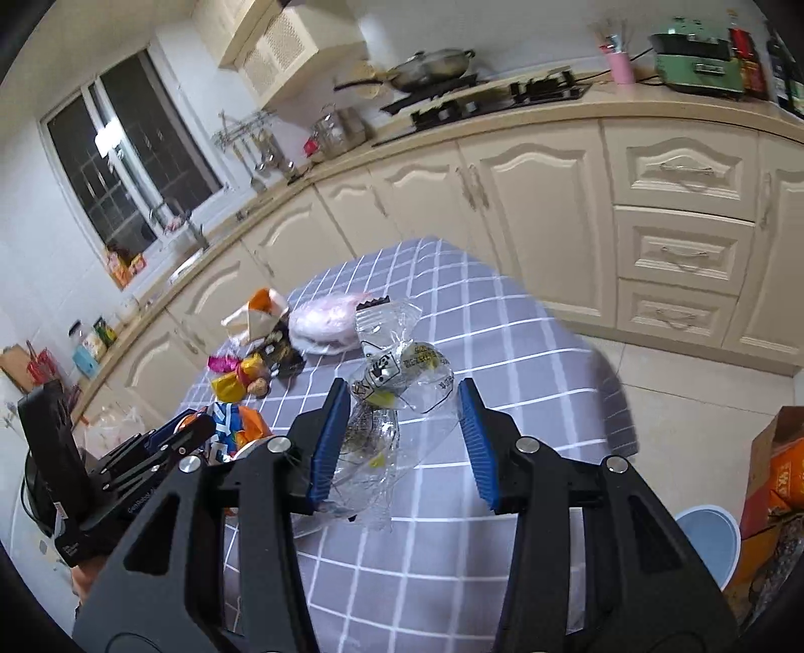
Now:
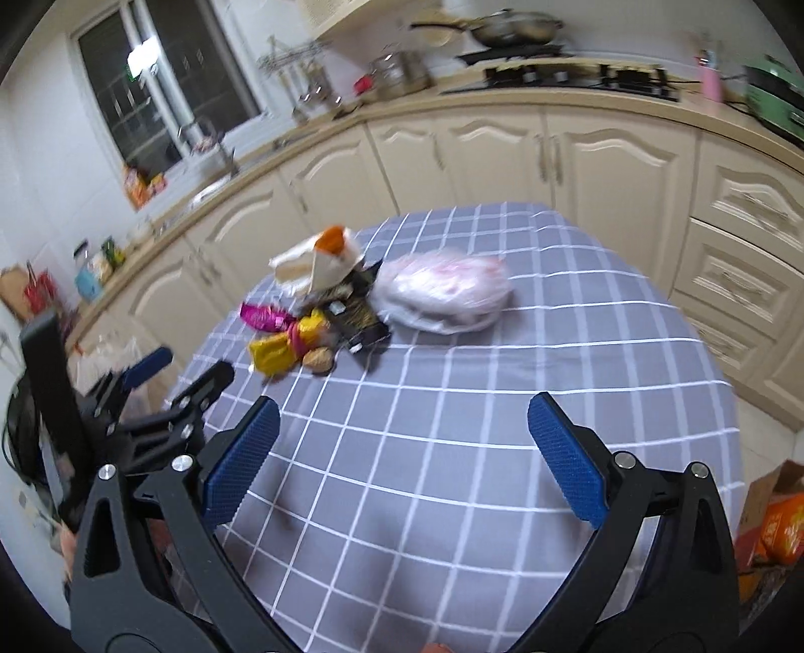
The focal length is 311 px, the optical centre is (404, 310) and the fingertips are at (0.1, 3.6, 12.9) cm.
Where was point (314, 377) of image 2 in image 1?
[257, 400]
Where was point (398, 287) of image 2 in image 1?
[298, 326]
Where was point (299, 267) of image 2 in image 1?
[241, 324]
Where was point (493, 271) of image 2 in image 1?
[356, 303]
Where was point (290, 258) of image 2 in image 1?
[234, 318]
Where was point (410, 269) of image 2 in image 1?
[305, 312]
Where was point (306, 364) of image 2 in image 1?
[249, 392]
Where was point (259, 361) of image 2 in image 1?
[219, 394]
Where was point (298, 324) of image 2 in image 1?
[241, 363]
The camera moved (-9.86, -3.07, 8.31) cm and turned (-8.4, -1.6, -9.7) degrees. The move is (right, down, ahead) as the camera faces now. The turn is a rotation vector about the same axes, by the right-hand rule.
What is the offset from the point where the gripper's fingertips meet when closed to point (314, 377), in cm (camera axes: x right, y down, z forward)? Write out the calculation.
In image 1: (257, 400)
Lens distortion: too large to triangulate
Depth by eye ≈ 26.1 cm
Right of the camera ≈ -7.9 cm
Down from the camera ≈ 5.9 cm
Offset = (right, down, depth) − fingertips = (-7.9, 5.9, 26.1) − (0.1, 3.6, 12.9) = (-8.0, 2.3, 13.2) cm
Between the fingers? no
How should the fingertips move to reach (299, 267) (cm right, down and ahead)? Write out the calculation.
In image 1: (241, 324)
Lens distortion: too large to triangulate
Depth by eye ≈ 29.0 cm
Right of the camera ≈ -10.2 cm
Down from the camera ≈ -4.2 cm
Offset = (right, down, depth) − fingertips = (-10.2, -4.2, 29.0) − (0.1, 3.6, 12.9) = (-10.3, -7.8, 16.1) cm
Between the fingers? no
